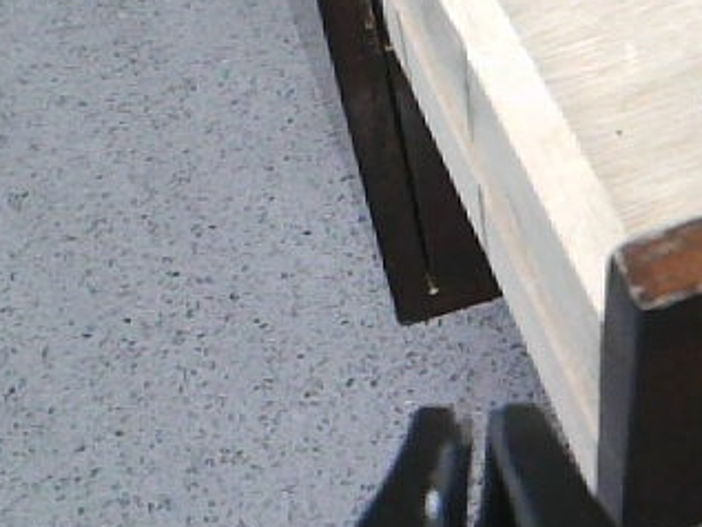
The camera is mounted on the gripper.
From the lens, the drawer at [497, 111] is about 6.5 in away.
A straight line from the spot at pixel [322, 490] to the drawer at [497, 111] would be 7.1 in long.
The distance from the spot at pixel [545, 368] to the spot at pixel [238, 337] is 7.1 in.
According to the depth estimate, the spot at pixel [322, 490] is 12.6 in from the camera.
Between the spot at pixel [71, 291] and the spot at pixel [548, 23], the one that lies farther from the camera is the spot at pixel [71, 291].
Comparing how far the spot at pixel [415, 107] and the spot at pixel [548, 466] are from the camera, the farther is the spot at pixel [415, 107].
